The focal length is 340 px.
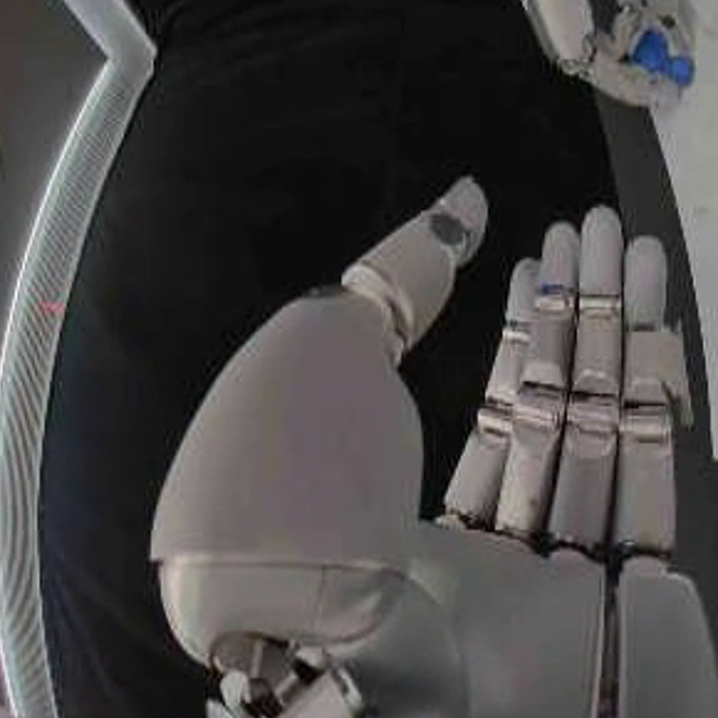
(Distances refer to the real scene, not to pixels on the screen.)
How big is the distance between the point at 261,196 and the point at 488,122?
1.951 ft

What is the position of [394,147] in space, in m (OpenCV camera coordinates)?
(0.075, -0.405, 0.740)

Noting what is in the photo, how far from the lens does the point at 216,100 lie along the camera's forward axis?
1007 millimetres

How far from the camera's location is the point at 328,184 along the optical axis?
782 mm

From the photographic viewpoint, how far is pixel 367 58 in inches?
32.63

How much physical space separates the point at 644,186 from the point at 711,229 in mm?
141

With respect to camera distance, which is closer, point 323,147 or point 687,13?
point 687,13

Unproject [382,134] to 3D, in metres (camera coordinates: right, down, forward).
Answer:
(0.045, -0.442, 0.759)

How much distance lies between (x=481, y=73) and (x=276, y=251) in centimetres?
64.0

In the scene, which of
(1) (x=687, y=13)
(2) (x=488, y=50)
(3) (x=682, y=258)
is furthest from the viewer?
(2) (x=488, y=50)

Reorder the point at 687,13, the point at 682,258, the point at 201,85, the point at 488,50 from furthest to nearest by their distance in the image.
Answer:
the point at 201,85 → the point at 488,50 → the point at 682,258 → the point at 687,13

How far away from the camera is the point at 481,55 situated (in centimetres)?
71.4

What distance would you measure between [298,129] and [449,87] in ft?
1.378

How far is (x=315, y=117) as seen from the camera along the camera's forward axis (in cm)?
84.2

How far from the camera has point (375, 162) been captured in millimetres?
751

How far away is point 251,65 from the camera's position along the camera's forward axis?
0.991 m

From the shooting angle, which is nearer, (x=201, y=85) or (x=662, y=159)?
(x=662, y=159)

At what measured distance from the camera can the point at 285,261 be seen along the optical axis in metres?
0.770

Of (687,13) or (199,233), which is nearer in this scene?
(687,13)

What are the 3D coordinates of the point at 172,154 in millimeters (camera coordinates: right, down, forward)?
(-678, -546, 1014)

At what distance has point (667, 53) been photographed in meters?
0.153

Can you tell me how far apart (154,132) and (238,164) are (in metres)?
0.559

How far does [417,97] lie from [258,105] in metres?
0.513
